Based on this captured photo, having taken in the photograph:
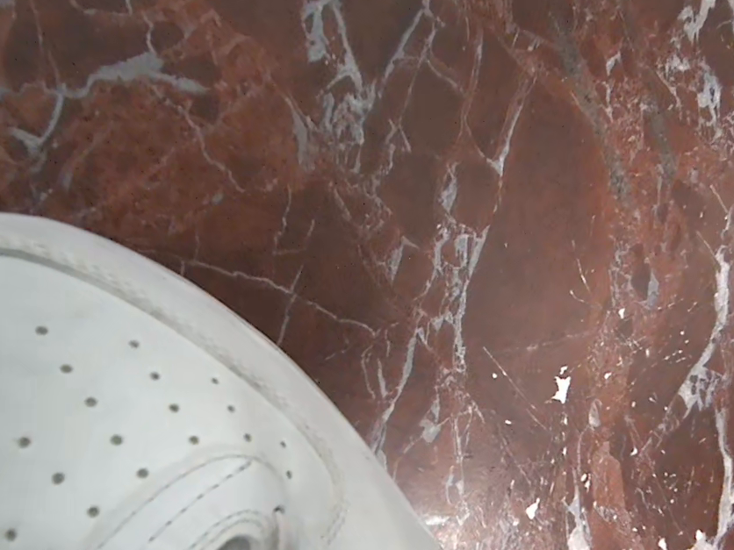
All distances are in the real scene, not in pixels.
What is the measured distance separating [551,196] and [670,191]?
0.280ft

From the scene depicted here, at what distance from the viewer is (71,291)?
0.415 ft

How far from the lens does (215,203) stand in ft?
0.62

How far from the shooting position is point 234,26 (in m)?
0.20

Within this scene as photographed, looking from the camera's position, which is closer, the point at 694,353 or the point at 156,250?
the point at 156,250

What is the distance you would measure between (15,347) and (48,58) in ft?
0.29

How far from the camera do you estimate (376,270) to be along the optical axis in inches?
8.32

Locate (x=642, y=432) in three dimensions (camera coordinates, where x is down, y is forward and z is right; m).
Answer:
(0.071, 0.264, 0.133)

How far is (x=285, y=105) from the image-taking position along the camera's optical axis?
0.21 meters

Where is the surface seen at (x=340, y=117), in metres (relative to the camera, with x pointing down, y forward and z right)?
(-0.049, 0.214, -0.008)

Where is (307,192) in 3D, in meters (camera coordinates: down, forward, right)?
(-0.024, 0.204, -0.018)

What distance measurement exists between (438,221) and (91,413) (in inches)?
5.60

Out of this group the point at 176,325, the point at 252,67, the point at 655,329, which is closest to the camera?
the point at 176,325

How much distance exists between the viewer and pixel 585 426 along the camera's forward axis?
0.25 meters

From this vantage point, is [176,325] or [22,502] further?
[176,325]

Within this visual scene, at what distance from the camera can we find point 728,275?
313mm

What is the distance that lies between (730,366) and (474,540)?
190 mm

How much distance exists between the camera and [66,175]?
0.17m

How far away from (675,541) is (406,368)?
17.5cm

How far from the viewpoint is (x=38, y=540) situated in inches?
4.32

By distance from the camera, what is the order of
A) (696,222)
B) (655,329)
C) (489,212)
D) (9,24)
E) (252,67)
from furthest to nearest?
(696,222) > (655,329) > (489,212) > (252,67) > (9,24)

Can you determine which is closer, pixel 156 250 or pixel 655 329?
pixel 156 250

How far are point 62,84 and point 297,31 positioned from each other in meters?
0.07
